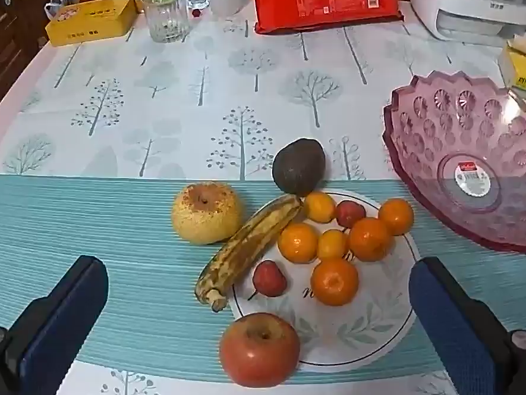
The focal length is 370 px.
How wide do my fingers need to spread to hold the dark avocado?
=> 64 mm
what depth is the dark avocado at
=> 381 mm
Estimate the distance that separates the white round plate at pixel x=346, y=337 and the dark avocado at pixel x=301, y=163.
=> 184 mm
